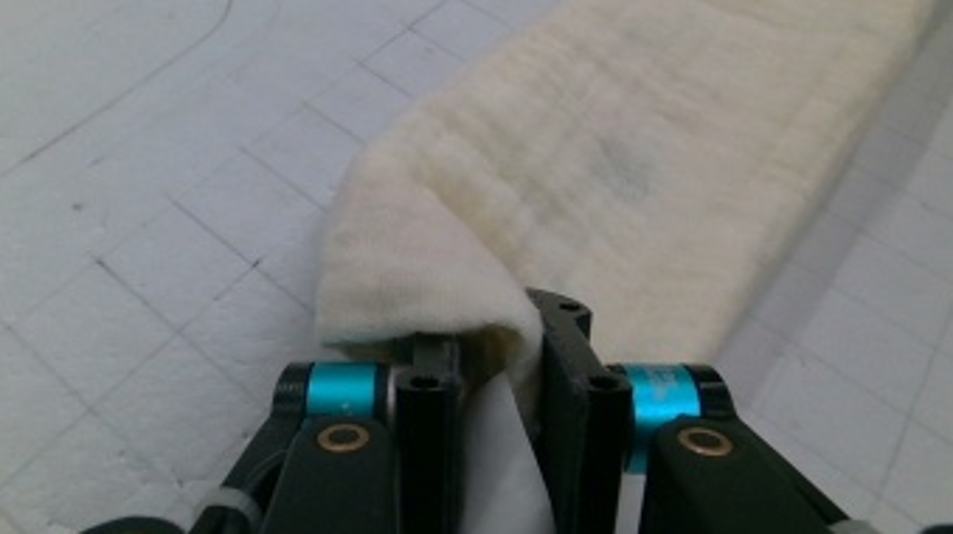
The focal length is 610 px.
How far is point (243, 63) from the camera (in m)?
0.151
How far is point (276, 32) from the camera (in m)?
0.157
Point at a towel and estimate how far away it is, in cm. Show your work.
Position in the image: (608, 172)
Endpoints: (488, 56), (780, 257)
Apparent size = √((780 - 488)² + (257 - 56)²) = 354 px
Real size ≈ 6.9 cm
Distance from the camera = focal length · real size / apparent size = 610 · 6.9 / 354 = 11.9 cm
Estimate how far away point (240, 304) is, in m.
0.120
